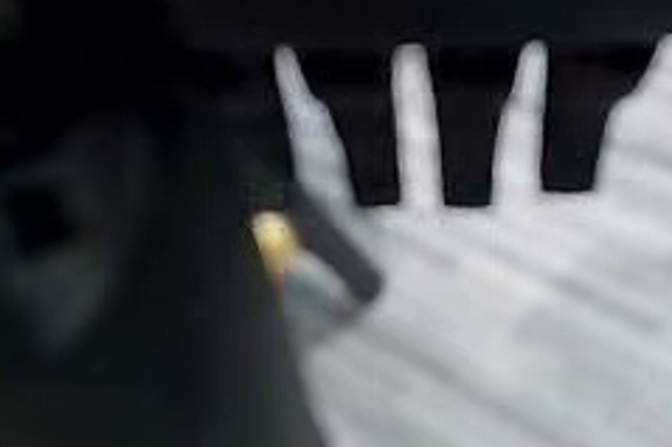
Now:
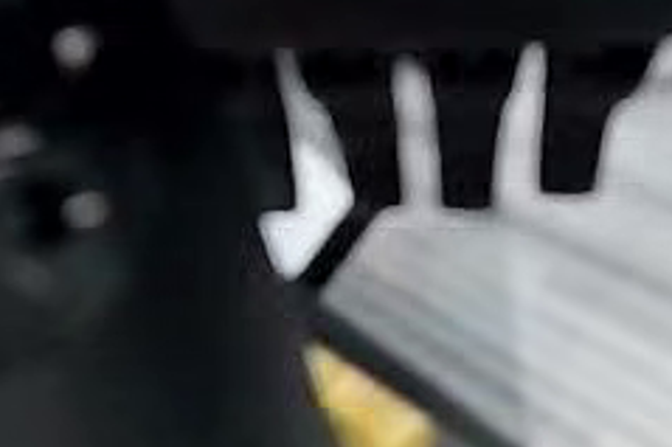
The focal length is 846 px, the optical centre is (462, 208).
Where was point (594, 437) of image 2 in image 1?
[457, 256]
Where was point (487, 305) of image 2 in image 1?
hidden
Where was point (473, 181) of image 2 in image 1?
on the gripper
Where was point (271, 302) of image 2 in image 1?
on the gripper
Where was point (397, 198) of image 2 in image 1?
on the gripper
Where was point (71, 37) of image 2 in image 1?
moved
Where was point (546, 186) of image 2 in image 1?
on the gripper
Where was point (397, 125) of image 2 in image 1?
on the gripper
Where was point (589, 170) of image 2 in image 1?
on the gripper
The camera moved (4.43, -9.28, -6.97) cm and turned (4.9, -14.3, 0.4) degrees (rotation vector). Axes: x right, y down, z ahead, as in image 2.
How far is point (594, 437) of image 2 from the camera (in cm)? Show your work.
Match in image 1: (457, 256)
Lens distortion: small
Without the rotation = (457, 256) rotated by (-4.9, 14.3, -0.4) degrees = (674, 331)
Parallax in y = 331 - 437 = -106 px
Pixels from centre = 331 - 208 = 123 px
Depth = (focal length * move down - pixels from centre * move ahead) / parallax = (846 * (-9.28) - 123 * (-6.97)) / (-106) = (-7850.88 - (-857.31)) / (-106) = -6993.57 / (-106) = 66.0 cm
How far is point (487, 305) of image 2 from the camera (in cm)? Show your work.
Match in image 1: hidden, so can't triangulate
Depth ≈ 77.7 cm
